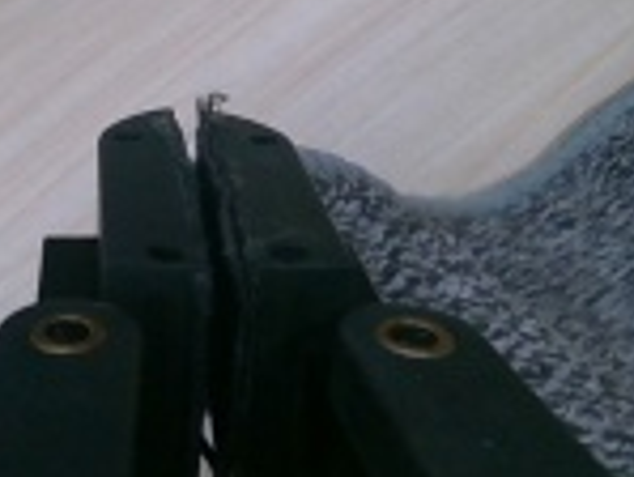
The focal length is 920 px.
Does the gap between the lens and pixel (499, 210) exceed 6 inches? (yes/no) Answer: yes
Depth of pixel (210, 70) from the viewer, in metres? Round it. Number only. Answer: 0.24
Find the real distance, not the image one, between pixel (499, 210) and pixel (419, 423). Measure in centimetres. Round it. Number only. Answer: 16
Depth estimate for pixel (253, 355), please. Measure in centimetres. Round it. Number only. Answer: 8
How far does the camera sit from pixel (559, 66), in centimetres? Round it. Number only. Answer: 24
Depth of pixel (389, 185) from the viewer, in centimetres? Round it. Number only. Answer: 22
